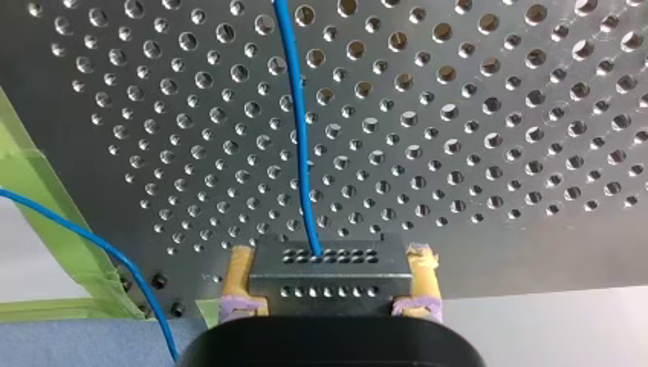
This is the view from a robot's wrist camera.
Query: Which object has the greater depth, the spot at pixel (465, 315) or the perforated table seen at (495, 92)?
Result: The spot at pixel (465, 315)
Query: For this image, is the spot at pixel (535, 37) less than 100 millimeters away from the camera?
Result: No
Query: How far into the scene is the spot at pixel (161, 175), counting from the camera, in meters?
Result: 0.281 meters
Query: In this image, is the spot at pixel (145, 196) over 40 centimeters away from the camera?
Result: No
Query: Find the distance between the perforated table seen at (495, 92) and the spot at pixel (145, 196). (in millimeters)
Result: 212 millimeters
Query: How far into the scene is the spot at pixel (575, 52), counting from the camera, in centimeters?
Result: 21.1 centimeters
